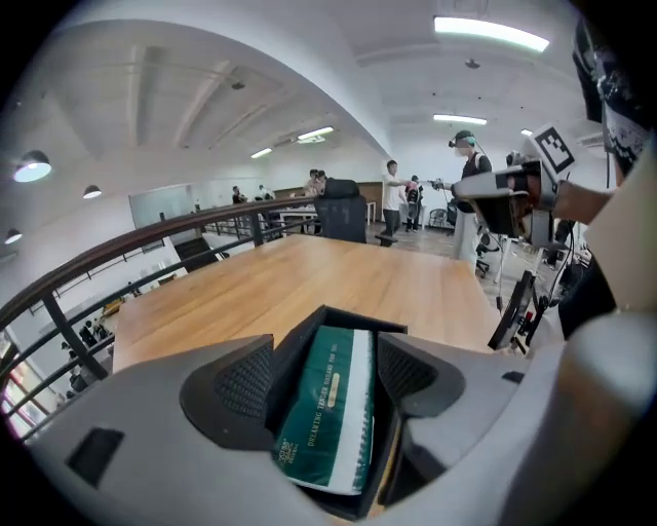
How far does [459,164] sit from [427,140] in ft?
3.985

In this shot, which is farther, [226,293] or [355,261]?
[355,261]

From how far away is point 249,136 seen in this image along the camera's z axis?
166.85 inches

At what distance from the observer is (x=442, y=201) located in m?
4.000

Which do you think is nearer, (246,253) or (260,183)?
(246,253)

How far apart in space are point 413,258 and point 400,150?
5222mm

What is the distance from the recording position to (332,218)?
1.346 metres

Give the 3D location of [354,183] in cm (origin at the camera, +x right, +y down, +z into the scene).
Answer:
(25.5, -73.6, 135.6)

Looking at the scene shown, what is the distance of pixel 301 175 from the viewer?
5.650m

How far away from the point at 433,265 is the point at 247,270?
2.403 ft

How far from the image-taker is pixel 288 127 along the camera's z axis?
407.7cm

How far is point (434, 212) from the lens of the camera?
4225mm

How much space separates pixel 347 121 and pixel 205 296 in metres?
2.776

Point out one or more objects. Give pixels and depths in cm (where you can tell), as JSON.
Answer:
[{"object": "container", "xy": [353, 317], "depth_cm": 21.6}, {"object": "packet", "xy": [329, 401]}]

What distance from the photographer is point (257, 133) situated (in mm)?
4120

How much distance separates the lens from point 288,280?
0.489 metres

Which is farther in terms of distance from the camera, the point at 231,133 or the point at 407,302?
the point at 231,133

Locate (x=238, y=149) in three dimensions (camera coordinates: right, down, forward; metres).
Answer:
(-3.618, -4.572, 4.996)
